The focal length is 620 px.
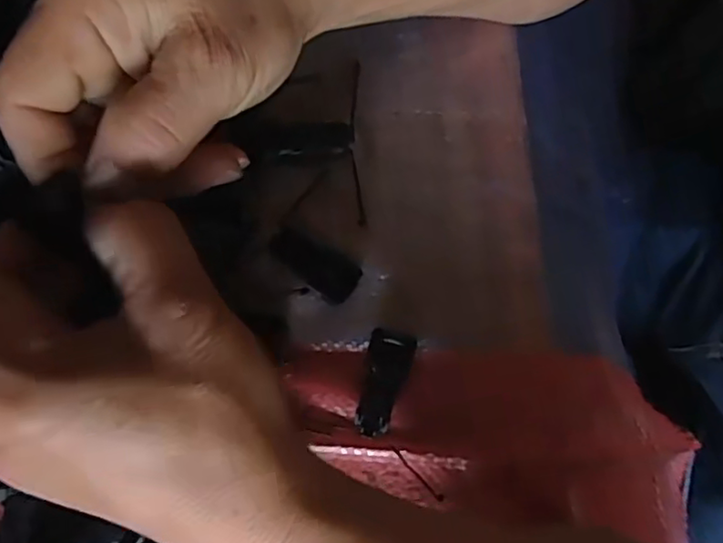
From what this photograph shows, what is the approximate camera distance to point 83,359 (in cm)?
15.9

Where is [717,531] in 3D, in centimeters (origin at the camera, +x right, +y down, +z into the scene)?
(22.3, 16.3, 39.1)

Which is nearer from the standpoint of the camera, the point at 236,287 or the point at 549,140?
the point at 236,287

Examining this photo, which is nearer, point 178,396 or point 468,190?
point 178,396

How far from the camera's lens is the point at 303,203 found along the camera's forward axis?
0.306m

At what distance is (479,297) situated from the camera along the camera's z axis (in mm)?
297

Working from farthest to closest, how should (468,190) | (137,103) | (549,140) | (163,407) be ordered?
1. (549,140)
2. (468,190)
3. (137,103)
4. (163,407)

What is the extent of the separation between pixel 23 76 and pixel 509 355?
0.736 ft

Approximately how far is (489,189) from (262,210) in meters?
0.113

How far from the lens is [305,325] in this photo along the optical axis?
11.73 inches

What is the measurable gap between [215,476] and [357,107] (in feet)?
0.693

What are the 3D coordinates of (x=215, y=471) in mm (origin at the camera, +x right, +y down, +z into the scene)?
(-39, 53, 164)

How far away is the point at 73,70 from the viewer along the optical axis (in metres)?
0.185

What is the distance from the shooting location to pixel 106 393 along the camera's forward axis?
15.6 centimetres

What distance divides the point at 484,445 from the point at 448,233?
0.101 meters

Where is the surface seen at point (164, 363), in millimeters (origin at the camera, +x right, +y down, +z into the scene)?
(-52, 24, 163)

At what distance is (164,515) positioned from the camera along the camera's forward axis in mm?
166

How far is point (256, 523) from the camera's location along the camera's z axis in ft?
0.553

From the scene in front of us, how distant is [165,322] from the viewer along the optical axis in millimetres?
166

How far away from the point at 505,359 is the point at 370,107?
14.3 centimetres

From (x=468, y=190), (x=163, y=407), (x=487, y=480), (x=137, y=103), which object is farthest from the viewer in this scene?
(x=468, y=190)

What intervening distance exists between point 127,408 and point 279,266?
0.483ft

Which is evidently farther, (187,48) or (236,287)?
(236,287)
